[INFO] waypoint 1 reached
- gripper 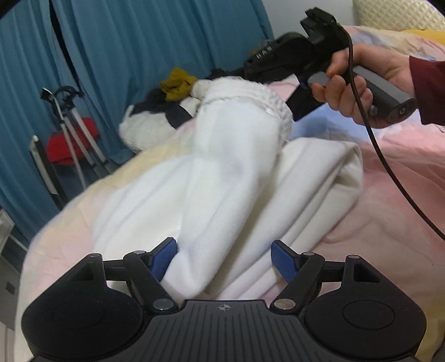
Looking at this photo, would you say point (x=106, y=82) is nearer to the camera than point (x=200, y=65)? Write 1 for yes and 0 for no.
1

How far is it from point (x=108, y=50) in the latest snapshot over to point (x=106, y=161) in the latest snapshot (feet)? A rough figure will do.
~3ft

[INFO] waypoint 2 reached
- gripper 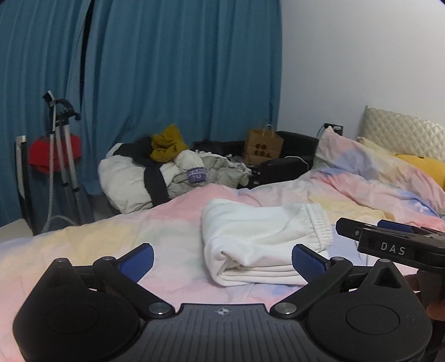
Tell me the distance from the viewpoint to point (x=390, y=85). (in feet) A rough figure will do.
~4ft

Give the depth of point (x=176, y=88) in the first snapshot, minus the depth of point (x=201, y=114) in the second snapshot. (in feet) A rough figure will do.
-2ft

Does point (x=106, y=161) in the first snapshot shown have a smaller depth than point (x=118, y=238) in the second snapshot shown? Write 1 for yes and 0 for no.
0

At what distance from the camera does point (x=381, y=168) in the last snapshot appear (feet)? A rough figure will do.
~3ft

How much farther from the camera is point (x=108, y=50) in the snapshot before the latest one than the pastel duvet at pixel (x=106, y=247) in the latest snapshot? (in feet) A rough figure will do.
2ft

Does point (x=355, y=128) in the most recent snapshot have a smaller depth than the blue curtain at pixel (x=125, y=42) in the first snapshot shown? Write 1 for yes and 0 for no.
0

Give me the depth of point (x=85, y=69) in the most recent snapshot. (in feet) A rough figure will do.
~4ft

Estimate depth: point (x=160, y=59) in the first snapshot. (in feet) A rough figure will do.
~4ft

